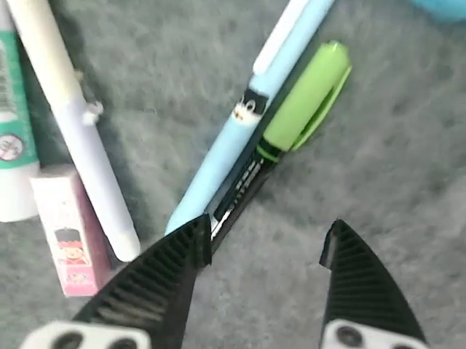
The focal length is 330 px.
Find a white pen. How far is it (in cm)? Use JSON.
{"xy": [75, 115], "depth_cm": 11.9}
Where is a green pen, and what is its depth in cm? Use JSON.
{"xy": [304, 108], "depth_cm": 11.6}
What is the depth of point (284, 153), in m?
0.13
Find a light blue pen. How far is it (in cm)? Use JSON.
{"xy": [303, 16], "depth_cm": 11.1}
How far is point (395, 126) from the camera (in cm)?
12.8
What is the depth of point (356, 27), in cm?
11.5
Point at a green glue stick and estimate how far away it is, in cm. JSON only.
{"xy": [18, 156], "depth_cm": 12.1}
